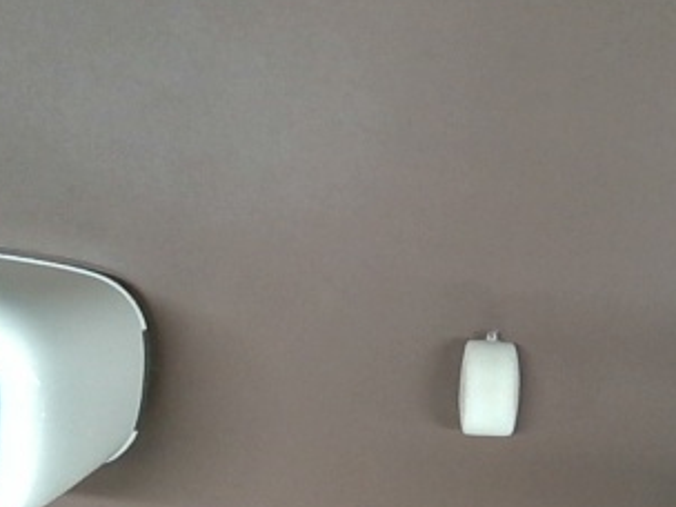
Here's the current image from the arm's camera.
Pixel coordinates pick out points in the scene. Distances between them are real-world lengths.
The distance separating point (x=439, y=7) and point (x=230, y=305) is roughly 23.5cm.
Point (x=136, y=327) is at a depth of 57.4cm.
From the lens, point (x=172, y=448) is about 60.0cm away.
